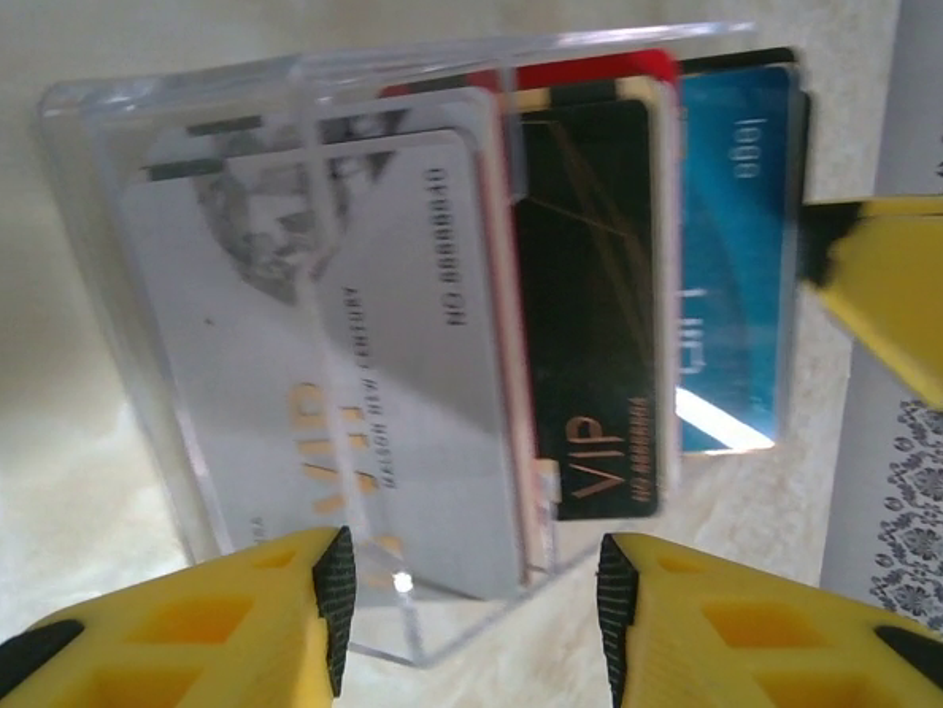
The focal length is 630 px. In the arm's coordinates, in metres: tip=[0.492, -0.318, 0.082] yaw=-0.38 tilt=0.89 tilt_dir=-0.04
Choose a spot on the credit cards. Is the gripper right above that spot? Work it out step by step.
Credit cards: pixel (453, 311)
Spot straight below the gripper: (358, 503)
Gap right in the image ~ 0.006 m
Gap up in the image ~ 0.036 m
Image right, in the arm's axes = (cos(yaw), sin(yaw)) = (cos(-0.38), sin(-0.38)) = (0.929, -0.371)
Image up, in the arm's axes = (-sin(yaw), cos(yaw)) = (0.371, 0.929)
Move = gap right * image right + gap up * image up = 0.006 * (0.929, -0.371) + 0.036 * (0.371, 0.929) = (0.019, 0.031) m
New position = tip + move = (0.492, -0.318) + (0.019, 0.031) = (0.511, -0.287) m
Distance to move = sqrt(0.019**2 + 0.031**2) = 0.036 m
Lined up (within 0.02 m)? 0.036 >= 0.02, so no
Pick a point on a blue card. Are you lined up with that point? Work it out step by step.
Blue card: pixel (737, 264)
Spot straight below the gripper: (358, 503)
Gap right in the image ~ 0.073 m
Gap up in the image ~ 0.041 m
Image right, in the arm's axes = (cos(yaw), sin(yaw)) = (cos(-0.38), sin(-0.38)) = (0.929, -0.371)
Image up, in the arm's axes = (-sin(yaw), cos(yaw)) = (0.371, 0.929)
Move = gap right * image right + gap up * image up = 0.073 * (0.929, -0.371) + 0.041 * (0.371, 0.929) = (0.083, 0.011) m
New position = tip + move = (0.492, -0.318) + (0.083, 0.011) = (0.575, -0.307) m
Distance to move = sqrt(0.083**2 + 0.011**2) = 0.084 m
Lined up (within 0.02 m)? 0.084 >= 0.02, so no
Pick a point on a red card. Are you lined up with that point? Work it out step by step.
Red card: pixel (594, 72)
Spot straight below the gripper: (358, 503)
Gap right in the image ~ 0.034 m
Gap up in the image ~ 0.075 m
Image right, in the arm's axes = (cos(yaw), sin(yaw)) = (cos(-0.38), sin(-0.38)) = (0.929, -0.371)
Image up, in the arm's axes = (-sin(yaw), cos(yaw)) = (0.371, 0.929)
Move = gap right * image right + gap up * image up = 0.034 * (0.929, -0.371) + 0.075 * (0.371, 0.929) = (0.059, 0.057) m
New position = tip + move = (0.492, -0.318) + (0.059, 0.057) = (0.551, -0.261) m
Distance to move = sqrt(0.059**2 + 0.057**2) = 0.082 m
Lined up (within 0.02 m)? 0.082 >= 0.02, so no
